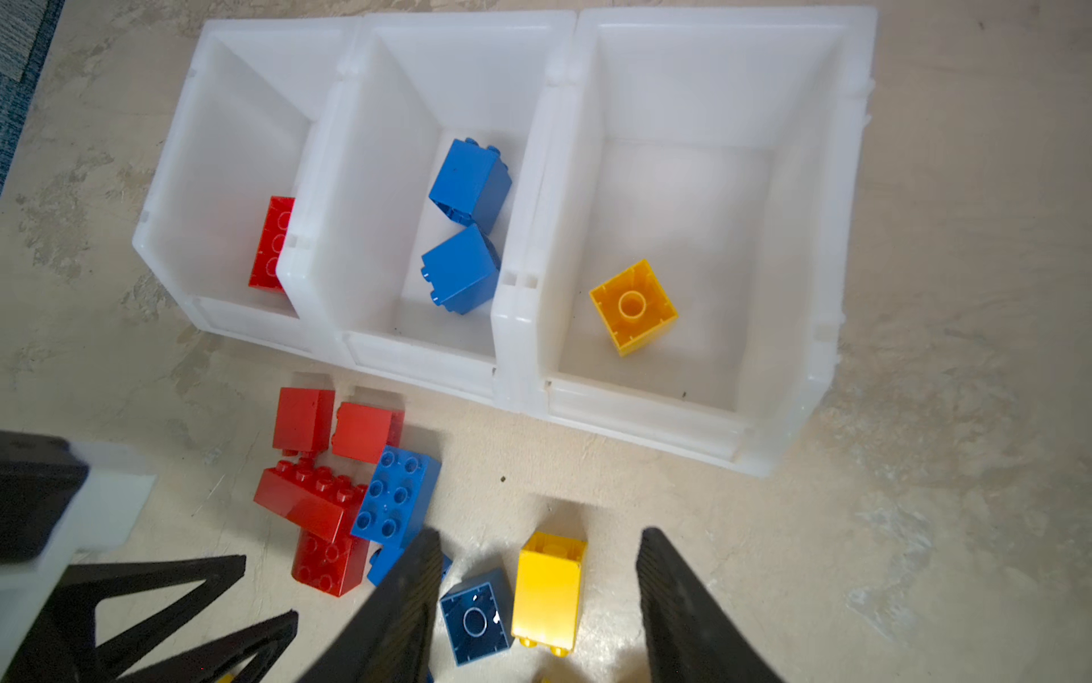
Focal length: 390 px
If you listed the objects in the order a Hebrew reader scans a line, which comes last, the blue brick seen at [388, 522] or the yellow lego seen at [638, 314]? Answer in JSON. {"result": "the blue brick"}
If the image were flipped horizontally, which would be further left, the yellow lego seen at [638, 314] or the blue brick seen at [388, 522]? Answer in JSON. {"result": "the yellow lego"}
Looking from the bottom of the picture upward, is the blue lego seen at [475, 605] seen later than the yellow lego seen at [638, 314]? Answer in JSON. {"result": "no"}
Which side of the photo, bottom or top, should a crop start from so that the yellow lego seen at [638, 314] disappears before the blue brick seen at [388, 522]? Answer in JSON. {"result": "top"}
